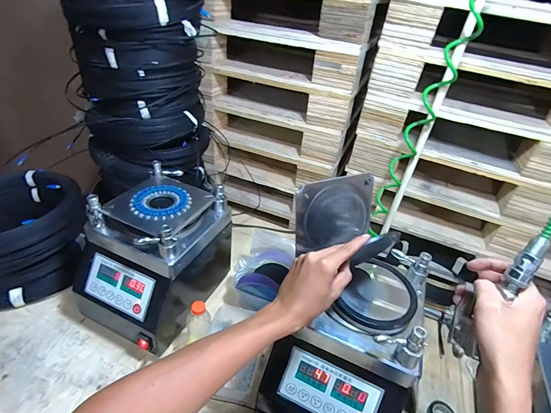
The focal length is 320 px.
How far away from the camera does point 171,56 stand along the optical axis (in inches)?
31.96

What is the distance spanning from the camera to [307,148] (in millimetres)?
1027

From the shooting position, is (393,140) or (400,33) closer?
(400,33)

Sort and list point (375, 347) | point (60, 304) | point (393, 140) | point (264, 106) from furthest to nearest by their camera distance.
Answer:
point (264, 106)
point (393, 140)
point (60, 304)
point (375, 347)

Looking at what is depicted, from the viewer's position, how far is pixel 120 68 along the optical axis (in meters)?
0.790

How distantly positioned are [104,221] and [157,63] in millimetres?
431

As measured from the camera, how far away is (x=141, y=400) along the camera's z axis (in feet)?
0.973

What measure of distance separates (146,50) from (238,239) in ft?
1.916

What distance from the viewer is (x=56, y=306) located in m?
0.753

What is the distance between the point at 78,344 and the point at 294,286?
0.538 metres

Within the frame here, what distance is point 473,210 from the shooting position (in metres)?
0.903

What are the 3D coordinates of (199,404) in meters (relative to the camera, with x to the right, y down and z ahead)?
(-0.080, 0.211, 0.337)

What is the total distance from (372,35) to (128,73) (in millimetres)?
678

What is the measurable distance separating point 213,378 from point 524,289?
1.145ft

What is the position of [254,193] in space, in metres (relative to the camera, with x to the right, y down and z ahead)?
(-0.084, -0.050, 1.266)

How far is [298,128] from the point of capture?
99.9cm

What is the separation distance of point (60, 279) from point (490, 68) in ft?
3.724

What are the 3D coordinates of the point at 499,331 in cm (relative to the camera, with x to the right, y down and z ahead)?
(22.5, 12.6, 31.4)

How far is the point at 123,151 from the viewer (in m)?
0.899

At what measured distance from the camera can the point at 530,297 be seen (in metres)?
0.328

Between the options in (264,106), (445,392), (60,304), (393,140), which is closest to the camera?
(445,392)

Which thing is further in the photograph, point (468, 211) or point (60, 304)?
point (468, 211)

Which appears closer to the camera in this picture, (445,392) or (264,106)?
(445,392)
